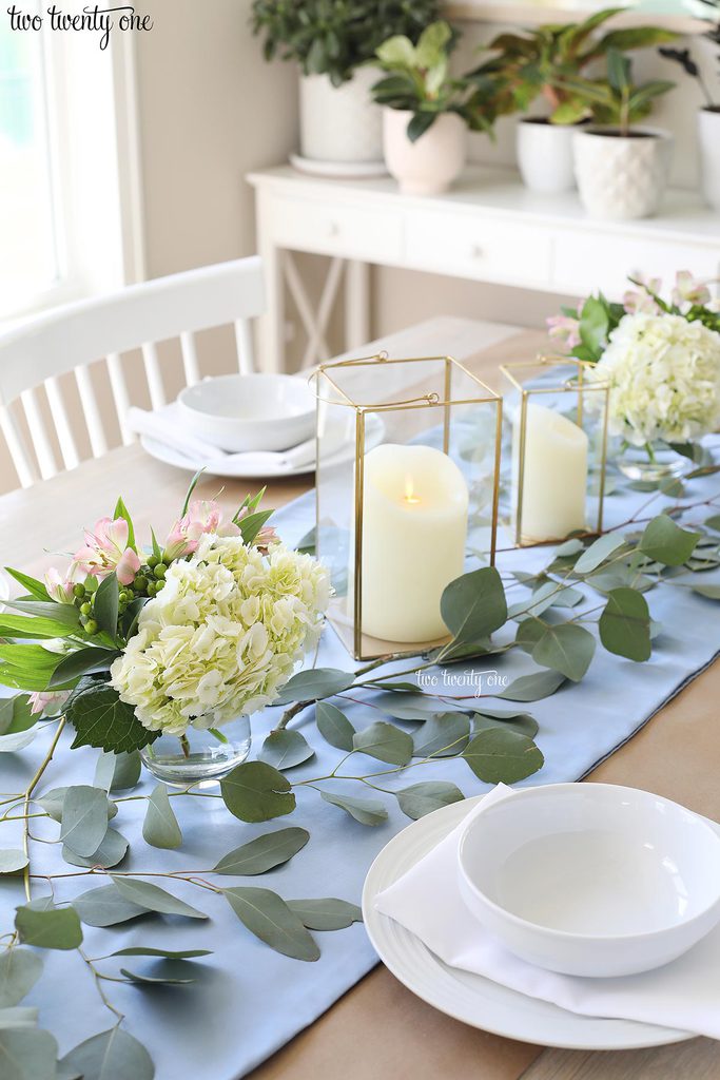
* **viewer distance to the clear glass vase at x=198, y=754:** 1.40 m
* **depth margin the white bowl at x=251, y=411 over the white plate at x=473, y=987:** 0.88 m
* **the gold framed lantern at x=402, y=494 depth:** 1.58 m
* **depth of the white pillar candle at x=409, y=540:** 1.56 m
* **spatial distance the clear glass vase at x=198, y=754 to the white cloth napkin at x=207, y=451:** 0.61 m
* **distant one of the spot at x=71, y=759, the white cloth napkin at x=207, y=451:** the white cloth napkin at x=207, y=451
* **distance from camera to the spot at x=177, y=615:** 1.30 m
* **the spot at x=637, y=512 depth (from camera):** 1.88 m
